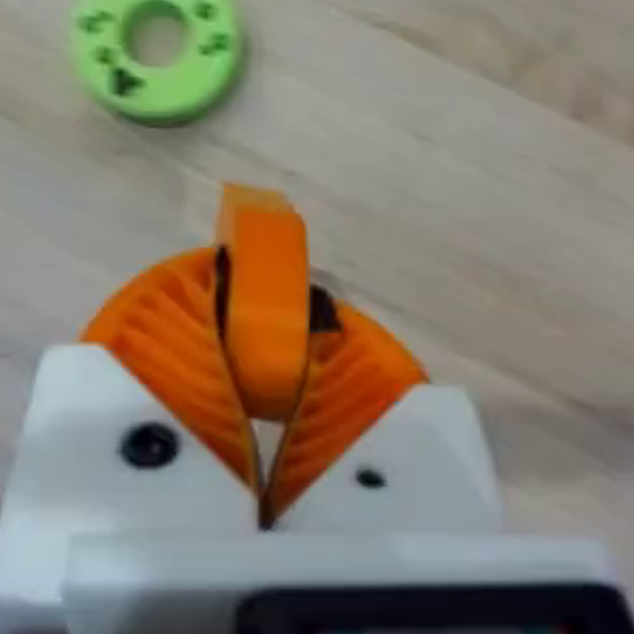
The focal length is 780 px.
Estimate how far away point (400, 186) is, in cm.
40.4
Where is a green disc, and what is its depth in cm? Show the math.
Location: (163, 94)
Edge pixels: (71, 41), (242, 41)
Size in pixels = 242 − 71 = 171 px
Physical size ≈ 8.9 cm
Depth = focal length × physical size ÷ size in pixels = 780 × 8.9 ÷ 171 = 40.6 cm
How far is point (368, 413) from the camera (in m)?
0.160
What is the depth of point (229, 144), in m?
0.412
